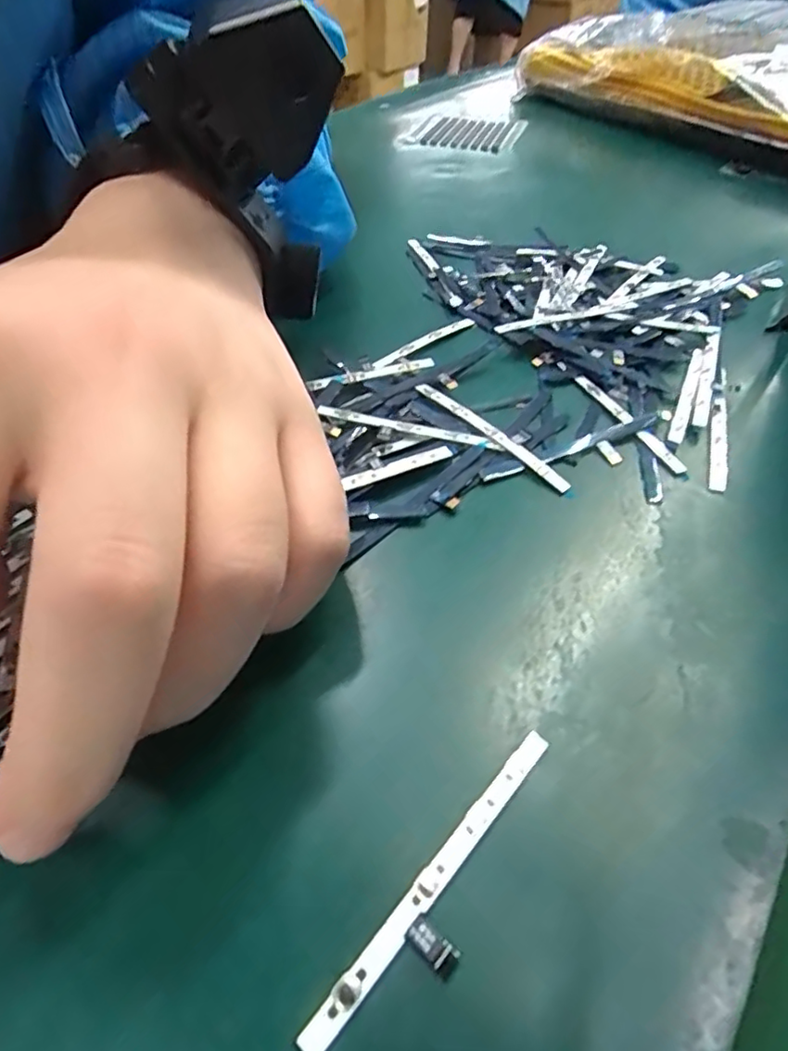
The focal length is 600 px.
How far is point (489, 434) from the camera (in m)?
0.171
